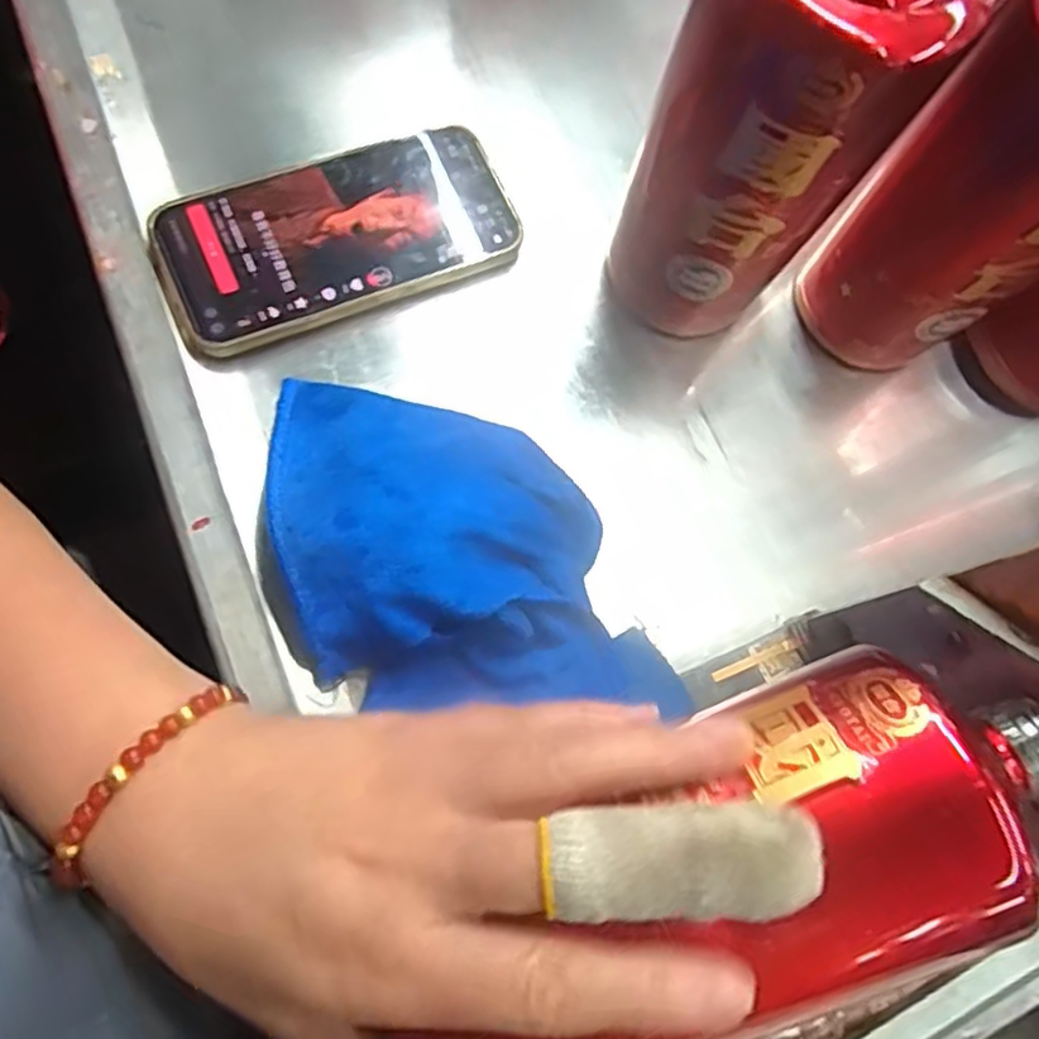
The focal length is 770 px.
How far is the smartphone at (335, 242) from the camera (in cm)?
35.4
